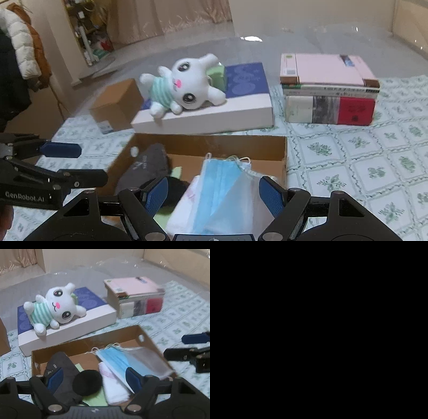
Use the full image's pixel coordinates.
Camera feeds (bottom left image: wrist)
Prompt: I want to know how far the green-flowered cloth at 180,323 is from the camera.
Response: 53.8 centimeters.

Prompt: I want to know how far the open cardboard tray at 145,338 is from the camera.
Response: 40.1 centimeters.

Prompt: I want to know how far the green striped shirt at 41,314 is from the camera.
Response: 37.0 centimeters.

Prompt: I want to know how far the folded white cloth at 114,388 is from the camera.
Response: 30.7 centimeters.

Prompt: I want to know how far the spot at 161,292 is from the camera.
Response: 54.1 centimeters.

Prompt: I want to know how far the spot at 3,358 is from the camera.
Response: 37.5 centimeters.

